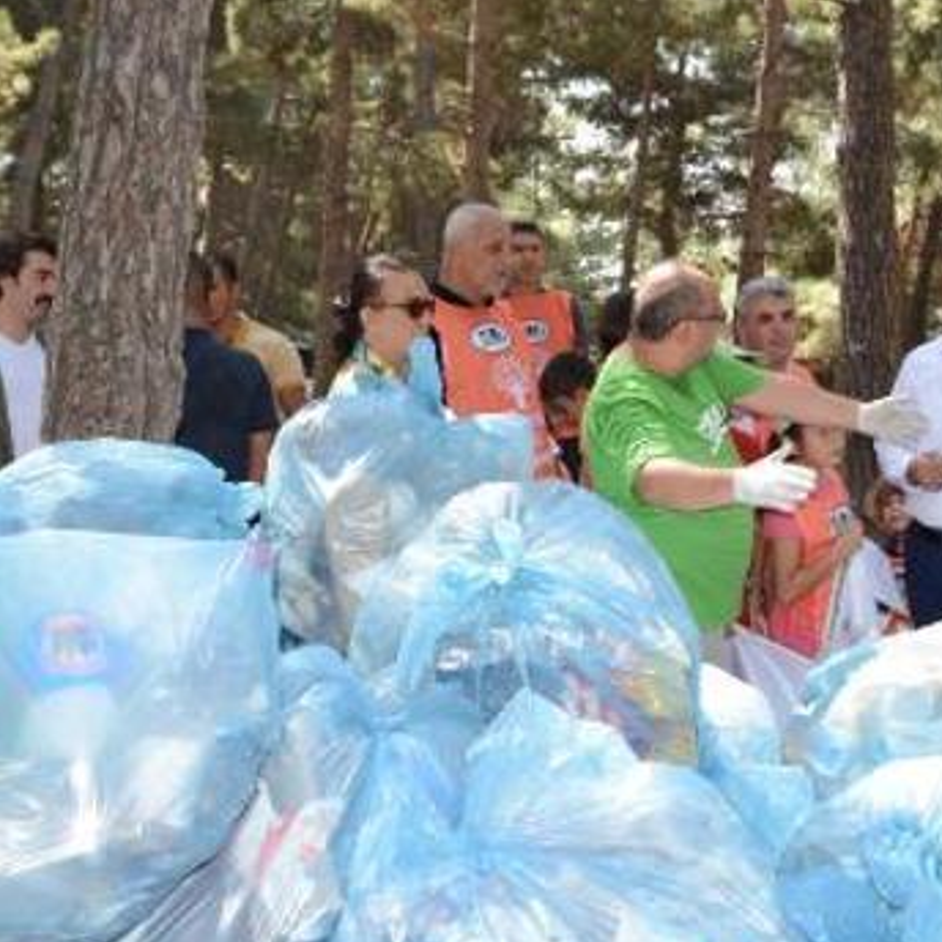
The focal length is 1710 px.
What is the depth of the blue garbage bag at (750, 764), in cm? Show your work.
Opposite edges: (701, 667), (807, 817)
Actual span ≈ 24.9 cm
Span in the image = √((807 - 701)² + (817 - 667)²) = 184 px
Distance = focal length · actual span / span in the image = 1710 · 24.9 / 184 = 231.4 cm
